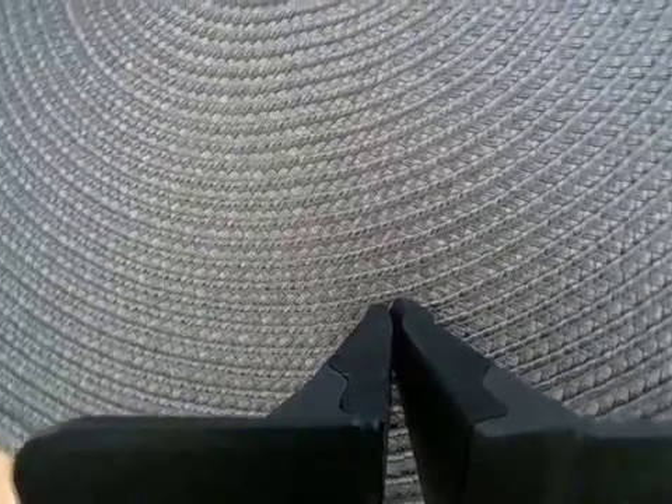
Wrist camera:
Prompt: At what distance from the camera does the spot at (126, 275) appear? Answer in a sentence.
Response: The spot at (126, 275) sits about 4.8 inches away.

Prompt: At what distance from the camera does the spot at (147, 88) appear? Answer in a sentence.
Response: The spot at (147, 88) sits about 5.1 inches away.

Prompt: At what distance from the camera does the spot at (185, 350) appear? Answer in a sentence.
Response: The spot at (185, 350) sits about 4.5 inches away.

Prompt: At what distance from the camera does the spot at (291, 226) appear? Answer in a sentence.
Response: The spot at (291, 226) sits about 4.6 inches away.

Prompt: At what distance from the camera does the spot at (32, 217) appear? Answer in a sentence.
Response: The spot at (32, 217) sits about 5.1 inches away.

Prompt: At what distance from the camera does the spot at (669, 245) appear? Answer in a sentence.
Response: The spot at (669, 245) sits about 3.9 inches away.

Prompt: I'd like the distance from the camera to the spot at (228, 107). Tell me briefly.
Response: 4.9 inches, roughly.

